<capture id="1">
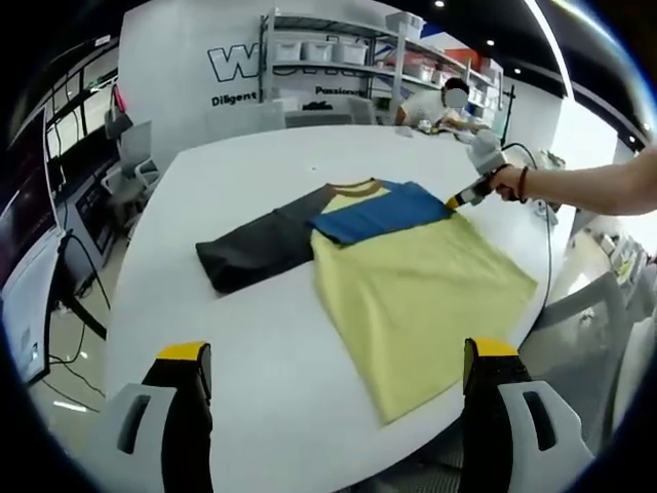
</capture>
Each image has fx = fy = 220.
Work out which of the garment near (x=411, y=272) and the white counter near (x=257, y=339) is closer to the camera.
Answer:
the white counter
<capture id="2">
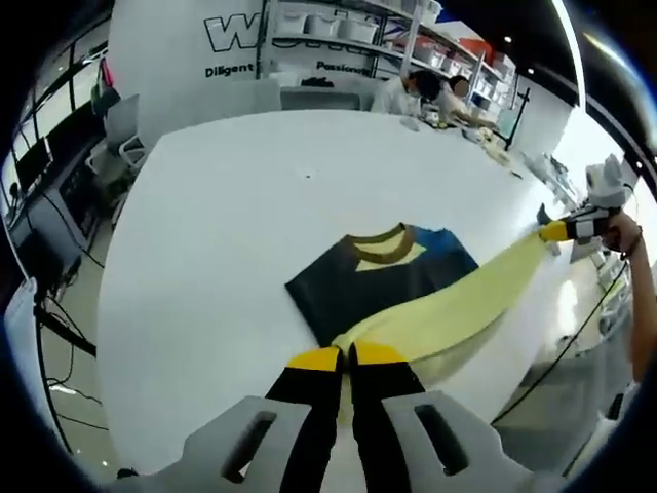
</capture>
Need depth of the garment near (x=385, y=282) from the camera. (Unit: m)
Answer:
0.313m
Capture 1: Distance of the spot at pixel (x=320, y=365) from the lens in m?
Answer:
0.199m
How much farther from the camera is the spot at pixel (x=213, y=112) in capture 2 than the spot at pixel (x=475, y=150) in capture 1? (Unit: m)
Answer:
0.469m
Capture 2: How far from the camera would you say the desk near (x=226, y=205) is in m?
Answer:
0.383m
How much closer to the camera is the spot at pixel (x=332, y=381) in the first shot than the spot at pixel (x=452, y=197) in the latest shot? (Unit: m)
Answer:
0.338m
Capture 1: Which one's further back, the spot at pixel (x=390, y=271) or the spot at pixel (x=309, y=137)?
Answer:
the spot at pixel (x=309, y=137)
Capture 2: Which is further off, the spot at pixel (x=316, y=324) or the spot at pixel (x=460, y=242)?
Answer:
the spot at pixel (x=460, y=242)
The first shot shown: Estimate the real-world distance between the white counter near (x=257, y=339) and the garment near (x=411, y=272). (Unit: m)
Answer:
0.222m
